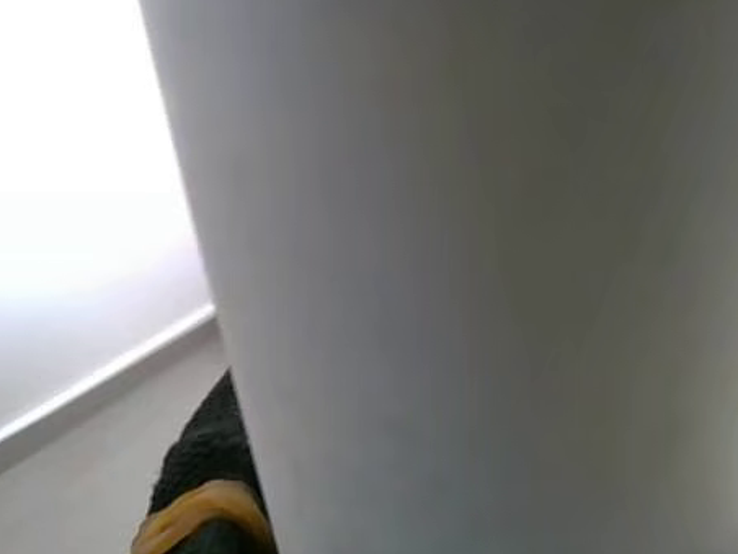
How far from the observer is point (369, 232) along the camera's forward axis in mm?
47

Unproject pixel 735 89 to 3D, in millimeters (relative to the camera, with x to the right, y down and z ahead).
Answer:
(23, -12, 39)

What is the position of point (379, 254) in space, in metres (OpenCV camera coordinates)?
(0.001, -0.002, 0.047)

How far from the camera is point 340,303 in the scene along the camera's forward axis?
5.0cm

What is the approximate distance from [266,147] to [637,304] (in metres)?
0.028

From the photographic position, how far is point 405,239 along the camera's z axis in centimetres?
4.6

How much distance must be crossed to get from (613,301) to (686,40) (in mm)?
18

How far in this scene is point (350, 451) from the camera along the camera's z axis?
53 millimetres

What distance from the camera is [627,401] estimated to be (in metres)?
0.046

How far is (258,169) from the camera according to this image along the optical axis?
0.048 meters

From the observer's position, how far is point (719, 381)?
46 mm

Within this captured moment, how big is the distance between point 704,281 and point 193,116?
0.121 ft

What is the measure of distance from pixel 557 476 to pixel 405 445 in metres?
0.012

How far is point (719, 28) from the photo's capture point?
3.8 centimetres

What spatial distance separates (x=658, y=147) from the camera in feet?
0.134

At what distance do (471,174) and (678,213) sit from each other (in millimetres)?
14

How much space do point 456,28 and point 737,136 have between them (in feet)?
0.062

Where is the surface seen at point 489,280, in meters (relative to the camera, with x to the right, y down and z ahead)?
(0.008, 0.000, 0.045)
